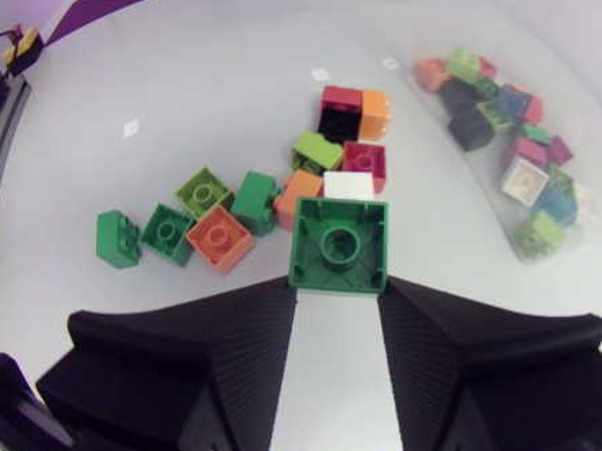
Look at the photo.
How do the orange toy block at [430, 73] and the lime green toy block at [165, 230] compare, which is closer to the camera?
Out of the orange toy block at [430, 73] and the lime green toy block at [165, 230], closest to the camera is the lime green toy block.
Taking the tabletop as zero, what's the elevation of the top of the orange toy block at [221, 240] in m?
The top of the orange toy block at [221, 240] is 0.024 m above the tabletop.
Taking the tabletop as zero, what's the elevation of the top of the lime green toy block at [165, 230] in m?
Measured up from the tabletop, the highest point of the lime green toy block at [165, 230] is at 0.023 m.
